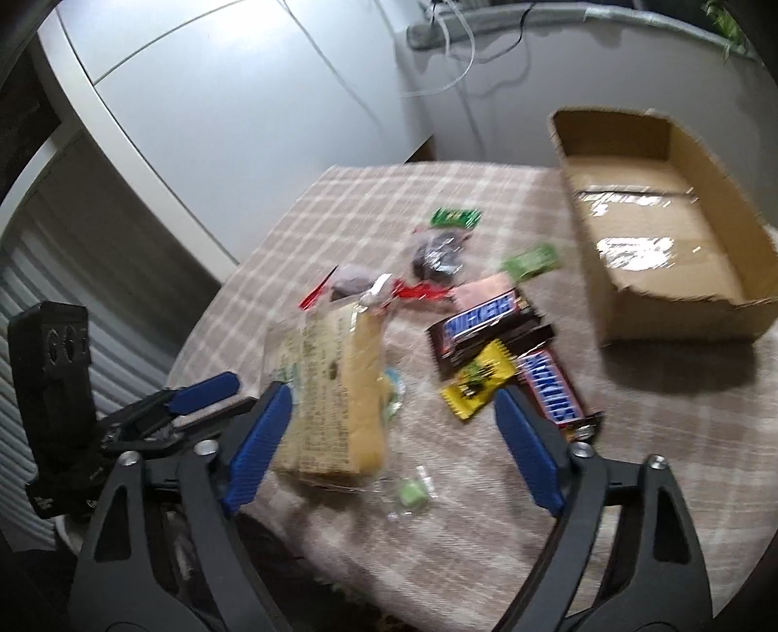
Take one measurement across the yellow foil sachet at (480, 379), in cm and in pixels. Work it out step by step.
True span ≈ 4.9 cm
Opposite edges: (451, 409), (509, 351)
Span in pixels = √((509 - 451)² + (409 - 351)²) = 82 px
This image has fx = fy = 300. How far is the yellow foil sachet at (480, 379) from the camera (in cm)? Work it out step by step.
Depth = focal length × true span / span in pixels = 300 × 4.9 / 82 = 17.9 cm
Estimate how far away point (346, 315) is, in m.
0.181
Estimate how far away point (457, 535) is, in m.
0.127
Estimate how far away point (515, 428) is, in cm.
9.0
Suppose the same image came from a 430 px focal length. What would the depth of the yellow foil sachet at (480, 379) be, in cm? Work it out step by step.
Depth = focal length × true span / span in pixels = 430 × 4.9 / 82 = 25.7 cm
